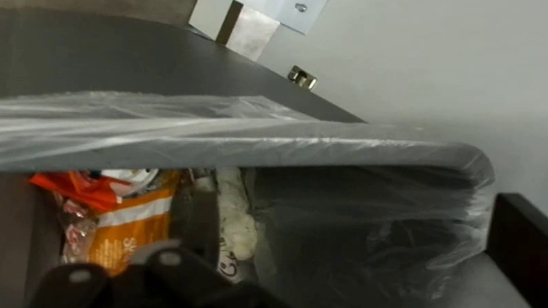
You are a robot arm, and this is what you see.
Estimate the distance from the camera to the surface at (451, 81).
0.434 meters

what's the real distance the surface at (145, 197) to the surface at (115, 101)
0.217 meters

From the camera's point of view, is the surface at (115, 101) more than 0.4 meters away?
no

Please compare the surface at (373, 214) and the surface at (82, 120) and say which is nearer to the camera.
the surface at (82, 120)

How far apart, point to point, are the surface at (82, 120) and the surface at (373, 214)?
0.252 meters

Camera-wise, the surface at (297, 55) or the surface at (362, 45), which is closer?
the surface at (362, 45)

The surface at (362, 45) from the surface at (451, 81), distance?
0.130 meters

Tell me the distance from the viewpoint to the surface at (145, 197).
0.460 meters

